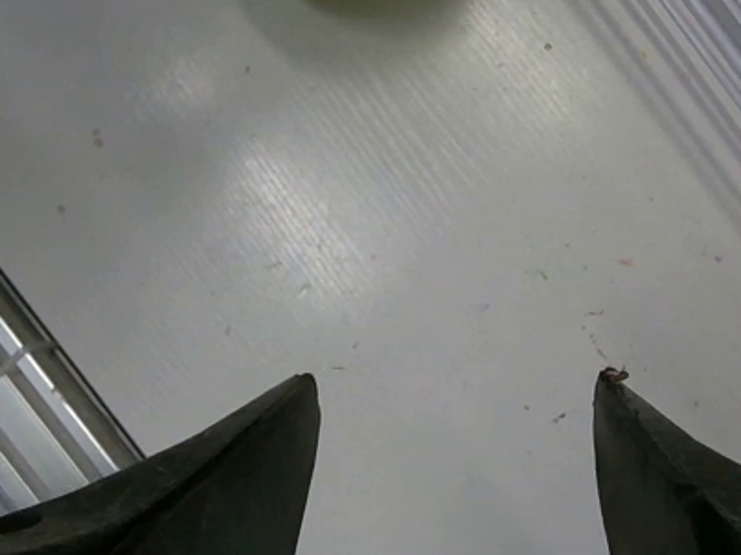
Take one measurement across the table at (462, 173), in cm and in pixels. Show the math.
Actual size ≈ 31.6 cm
Edge pixels: (121, 418), (652, 38)
Size in pixels = √((652 - 121)² + (418 - 38)²) = 653 px
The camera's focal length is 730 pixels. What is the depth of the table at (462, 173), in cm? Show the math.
Depth = focal length · actual size / size in pixels = 730 · 31.6 / 653 = 35.3 cm
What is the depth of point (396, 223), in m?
0.341
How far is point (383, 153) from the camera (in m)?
0.339
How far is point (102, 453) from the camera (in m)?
0.365
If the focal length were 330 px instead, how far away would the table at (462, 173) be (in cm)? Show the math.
Depth = focal length · actual size / size in pixels = 330 · 31.6 / 653 = 16.0 cm
